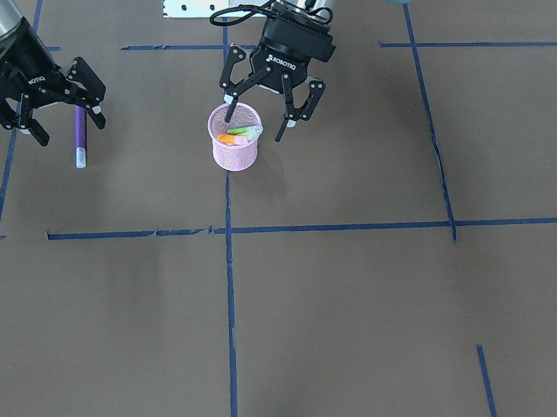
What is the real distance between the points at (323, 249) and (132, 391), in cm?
37.7
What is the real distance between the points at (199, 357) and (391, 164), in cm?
48.3
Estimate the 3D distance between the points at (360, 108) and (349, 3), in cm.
27.3
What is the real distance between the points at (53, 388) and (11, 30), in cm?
52.0
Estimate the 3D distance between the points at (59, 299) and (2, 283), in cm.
10.0
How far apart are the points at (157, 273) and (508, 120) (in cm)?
74.1
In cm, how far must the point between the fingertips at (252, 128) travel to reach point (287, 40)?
14.1
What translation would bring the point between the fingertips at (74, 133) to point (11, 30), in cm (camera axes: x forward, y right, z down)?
-13.2, -2.3, -11.1
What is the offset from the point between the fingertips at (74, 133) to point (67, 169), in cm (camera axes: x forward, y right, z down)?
17.6, -8.2, 5.1
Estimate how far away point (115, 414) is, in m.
0.71
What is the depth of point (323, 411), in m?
0.72
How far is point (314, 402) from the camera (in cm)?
72.8
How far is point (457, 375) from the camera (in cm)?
74.9
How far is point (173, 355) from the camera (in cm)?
74.8
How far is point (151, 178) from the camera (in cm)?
87.1
